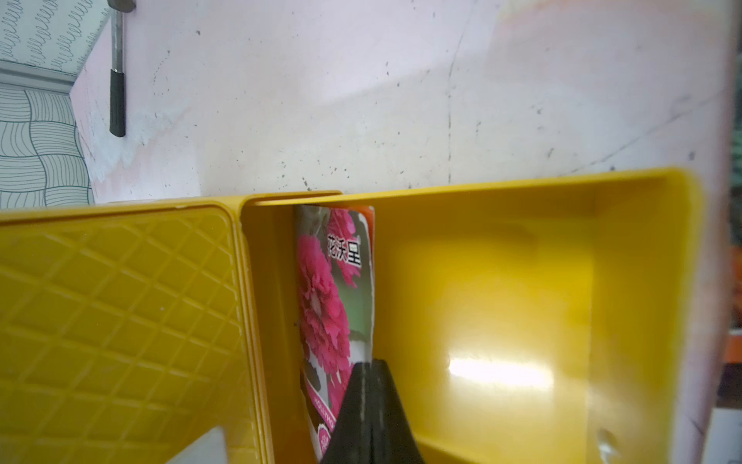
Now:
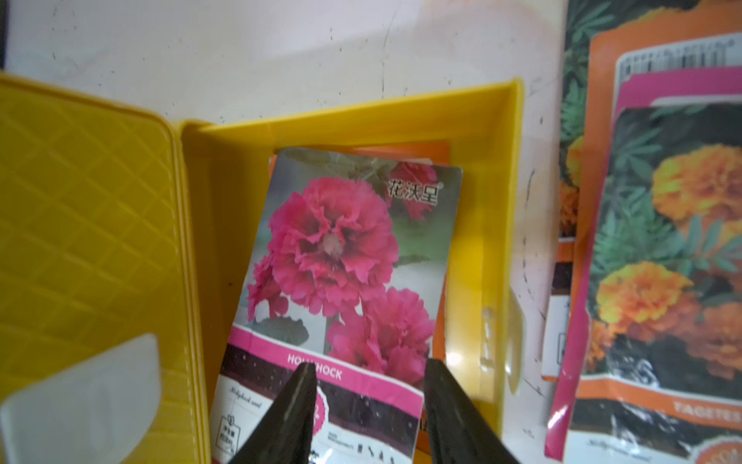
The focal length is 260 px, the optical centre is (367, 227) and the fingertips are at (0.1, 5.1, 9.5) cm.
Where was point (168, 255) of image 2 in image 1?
[232, 338]
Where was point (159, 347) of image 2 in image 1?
[225, 437]
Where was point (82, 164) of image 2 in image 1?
[151, 273]
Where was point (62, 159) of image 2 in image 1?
[133, 274]
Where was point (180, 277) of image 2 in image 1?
[244, 355]
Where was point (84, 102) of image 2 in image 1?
[149, 209]
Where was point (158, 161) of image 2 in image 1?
[219, 248]
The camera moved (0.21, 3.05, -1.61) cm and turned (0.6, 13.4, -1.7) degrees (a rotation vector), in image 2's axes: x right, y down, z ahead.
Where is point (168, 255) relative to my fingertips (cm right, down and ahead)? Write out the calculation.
Same point in image 1: (232, 338)
Lens distortion: small
Without the rotation = (232, 338) rotated by (-0.6, -13.4, 1.7) degrees = (137, 355)
Disparity in y = 355 - 255 = 100 px
Pixels from centre = 355 - 227 = 128 px
Depth = (focal length * move down - pixels from centre * move ahead) / disparity = (260 * 3.05 - 128 * (-1.61)) / 100 = (793 - (-206.08)) / 100 = 999.08 / 100 = 10.0 cm
Right of the camera = (x - centre x) * depth / focal length = (168 - 367) * 10.0 / 260 = -7.7 cm
Down from the camera = (y - centre y) * depth / focal length = (255 - 227) * 10.0 / 260 = 1.1 cm
Offset = (right, down, depth) - fingertips = (-7.7, 1.1, 10.0) - (0.1, 5.1, 9.5) = (-7.8, -4.0, 0.5) cm
Would the fingertips close on that exact spot? no
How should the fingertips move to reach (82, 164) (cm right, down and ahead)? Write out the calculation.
Same point in image 1: (151, 273)
Lens distortion: small
Without the rotation = (151, 273) rotated by (-0.6, -13.4, 1.7) degrees = (18, 280)
Disparity in y = 280 - 164 = 116 px
Pixels from centre = 280 - 227 = 53 px
Depth = (focal length * move down - pixels from centre * move ahead) / disparity = (260 * 3.05 - 53 * (-1.61)) / 116 = (793 - (-85.33)) / 116 = 878.33 / 116 = 7.6 cm
Right of the camera = (x - centre x) * depth / focal length = (82 - 367) * 7.6 / 260 = -8.3 cm
Down from the camera = (y - centre y) * depth / focal length = (164 - 227) * 7.6 / 260 = -1.8 cm
Offset = (right, down, depth) - fingertips = (-8.3, -1.8, 7.6) - (0.1, 5.1, 9.5) = (-8.4, -6.9, -1.9) cm
Would the fingertips close on that exact spot? no
